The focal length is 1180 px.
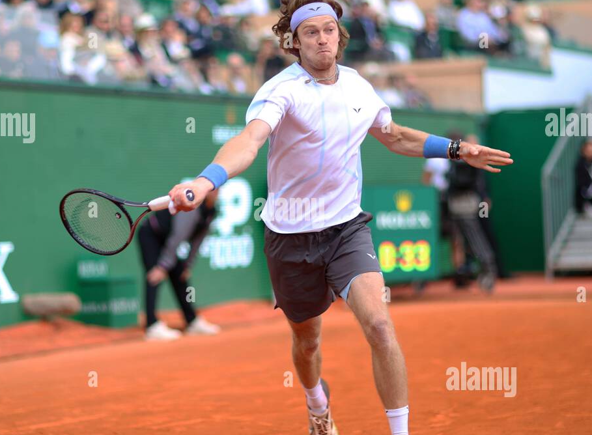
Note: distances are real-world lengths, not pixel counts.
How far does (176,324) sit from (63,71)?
10.4 feet

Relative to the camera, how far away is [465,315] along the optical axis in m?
14.1

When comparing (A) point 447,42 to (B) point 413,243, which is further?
(A) point 447,42

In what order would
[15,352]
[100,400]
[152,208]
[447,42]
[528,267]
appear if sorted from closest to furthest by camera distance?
1. [152,208]
2. [100,400]
3. [15,352]
4. [528,267]
5. [447,42]

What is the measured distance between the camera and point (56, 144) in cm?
1310

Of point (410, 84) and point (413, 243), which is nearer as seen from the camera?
point (413, 243)

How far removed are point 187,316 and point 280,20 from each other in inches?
298

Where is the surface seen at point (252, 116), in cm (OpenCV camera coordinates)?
(-20, -46, 541)

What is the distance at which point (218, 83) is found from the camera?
16.6m

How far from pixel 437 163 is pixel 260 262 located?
430cm

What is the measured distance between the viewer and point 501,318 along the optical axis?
13548 mm

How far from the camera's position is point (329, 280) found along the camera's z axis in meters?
5.68

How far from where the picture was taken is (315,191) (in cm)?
570

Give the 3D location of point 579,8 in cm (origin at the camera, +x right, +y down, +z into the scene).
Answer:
(636, -470, 2665)

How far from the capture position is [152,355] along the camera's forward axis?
1133 centimetres

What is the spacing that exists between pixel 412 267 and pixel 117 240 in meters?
12.2

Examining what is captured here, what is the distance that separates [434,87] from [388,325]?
54.3 feet

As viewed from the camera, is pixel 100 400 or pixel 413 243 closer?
pixel 100 400

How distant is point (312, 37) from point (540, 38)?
1945cm

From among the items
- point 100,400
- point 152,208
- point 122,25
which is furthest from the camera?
point 122,25

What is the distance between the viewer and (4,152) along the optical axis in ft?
40.9

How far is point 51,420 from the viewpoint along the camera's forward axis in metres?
7.72

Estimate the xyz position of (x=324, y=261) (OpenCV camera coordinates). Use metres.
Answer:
(0.14, 0.21, 5.68)
